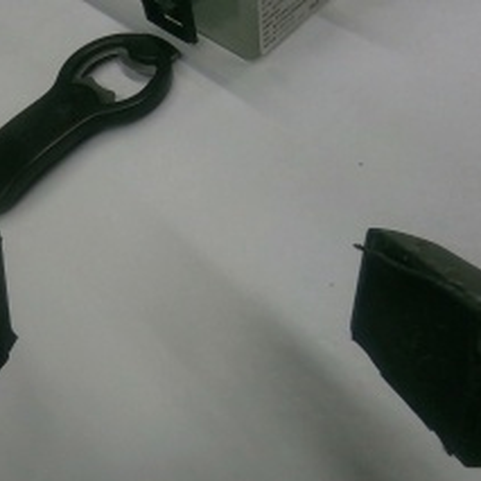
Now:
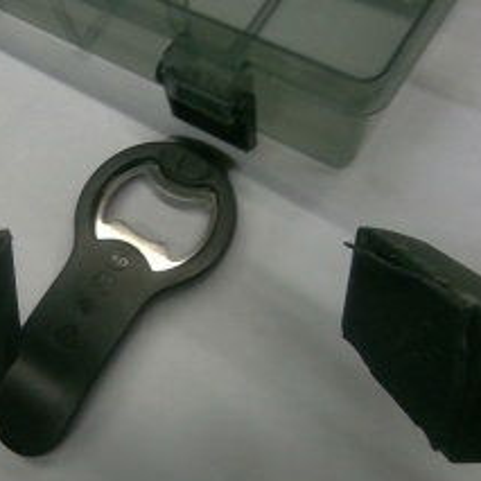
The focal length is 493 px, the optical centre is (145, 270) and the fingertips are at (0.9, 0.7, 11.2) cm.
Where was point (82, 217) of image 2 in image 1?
[64, 69]
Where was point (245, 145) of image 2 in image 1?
[188, 40]
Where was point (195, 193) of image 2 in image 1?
[145, 67]
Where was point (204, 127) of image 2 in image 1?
[165, 27]
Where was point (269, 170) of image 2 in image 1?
[203, 60]
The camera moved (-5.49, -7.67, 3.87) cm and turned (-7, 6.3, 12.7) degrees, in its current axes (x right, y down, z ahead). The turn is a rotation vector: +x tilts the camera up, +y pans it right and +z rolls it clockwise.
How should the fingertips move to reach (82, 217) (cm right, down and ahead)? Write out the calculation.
In image 1: (64, 69)
Lens distortion: small
Without the rotation = (64, 69) rotated by (7, -6.3, -12.7) degrees = (-53, 19)
Disparity in y = 19 - 217 = -198 px
Pixels from centre = 19 - 270 = -251 px
Depth = (focal length * move down - pixels from centre * move ahead) / disparity = (493 * (-7.67) - (-251) * 3.87) / (-198) = (-3781.31 - (-971.37)) / (-198) = -2809.94 / (-198) = 14.2 cm
Right of the camera = (x - centre x) * depth / focal length = (82 - 145) * 14.2 / 493 = -1.8 cm
Down from the camera = (y - centre y) * depth / focal length = (217 - 270) * 14.2 / 493 = -1.5 cm
From the fingertips = (right, down, depth) - fingertips = (-1.8, -1.5, 14.2) - (0.9, 0.7, 11.2) = (-2.7, -2.2, 3.0) cm
Between the fingers? no
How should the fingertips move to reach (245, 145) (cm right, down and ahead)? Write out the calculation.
In image 1: (188, 40)
Lens distortion: small
Without the rotation = (188, 40) rotated by (7, -6.3, -12.7) degrees = (73, -36)
Disparity in y = -36 - 145 = -181 px
Pixels from centre = -36 - 270 = -306 px
Depth = (focal length * move down - pixels from centre * move ahead) / disparity = (493 * (-7.67) - (-306) * 3.87) / (-181) = (-3781.31 - (-1184.22)) / (-181) = -2597.09 / (-181) = 14.3 cm
Right of the camera = (x - centre x) * depth / focal length = (245 - 145) * 14.3 / 493 = 2.9 cm
Down from the camera = (y - centre y) * depth / focal length = (145 - 270) * 14.3 / 493 = -3.6 cm
From the fingertips = (right, down, depth) - fingertips = (2.9, -3.6, 14.3) - (0.9, 0.7, 11.2) = (2.0, -4.3, 3.1) cm
Between the fingers? no
